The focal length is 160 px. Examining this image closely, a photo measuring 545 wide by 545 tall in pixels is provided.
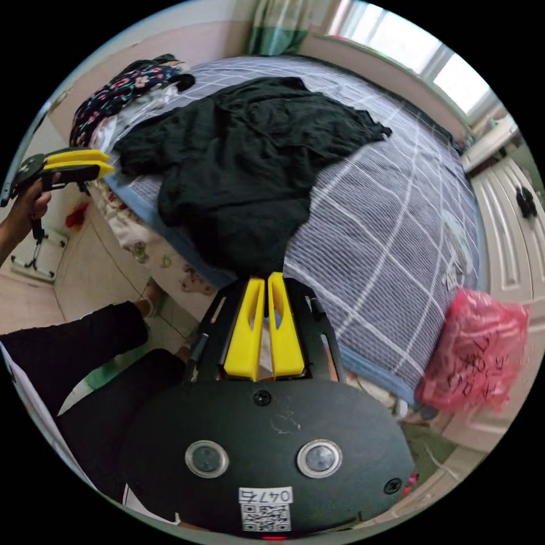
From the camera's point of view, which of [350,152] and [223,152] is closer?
[223,152]

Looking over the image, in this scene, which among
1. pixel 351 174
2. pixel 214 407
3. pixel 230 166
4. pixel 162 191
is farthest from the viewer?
pixel 351 174

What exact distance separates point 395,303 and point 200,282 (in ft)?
1.141

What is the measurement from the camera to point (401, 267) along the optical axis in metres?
0.266

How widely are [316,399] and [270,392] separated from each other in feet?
0.053

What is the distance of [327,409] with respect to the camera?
0.041 meters

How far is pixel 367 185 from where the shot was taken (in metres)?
0.285

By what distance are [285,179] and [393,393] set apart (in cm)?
47.6

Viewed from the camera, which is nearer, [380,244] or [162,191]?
[162,191]

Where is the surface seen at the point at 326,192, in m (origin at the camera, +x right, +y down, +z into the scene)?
(0.098, -0.160, 0.269)

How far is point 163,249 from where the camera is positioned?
0.754ft

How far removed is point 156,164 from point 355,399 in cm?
41.7

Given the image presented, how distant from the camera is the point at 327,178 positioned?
27.2 cm

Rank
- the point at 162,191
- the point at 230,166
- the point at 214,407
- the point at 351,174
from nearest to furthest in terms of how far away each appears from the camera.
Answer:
the point at 214,407, the point at 162,191, the point at 230,166, the point at 351,174

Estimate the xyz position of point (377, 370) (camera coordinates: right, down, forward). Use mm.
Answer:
(189, 172, 226)

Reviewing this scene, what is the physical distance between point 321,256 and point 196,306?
211mm

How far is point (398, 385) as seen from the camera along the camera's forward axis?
0.735 feet

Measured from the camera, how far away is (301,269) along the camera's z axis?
239mm

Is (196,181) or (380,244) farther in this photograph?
(380,244)

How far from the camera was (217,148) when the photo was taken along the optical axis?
0.810ft

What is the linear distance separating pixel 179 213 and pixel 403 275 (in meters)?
0.417

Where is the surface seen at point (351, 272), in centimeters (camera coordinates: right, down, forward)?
(12.8, -0.7, 25.0)

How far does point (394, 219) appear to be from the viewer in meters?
0.275
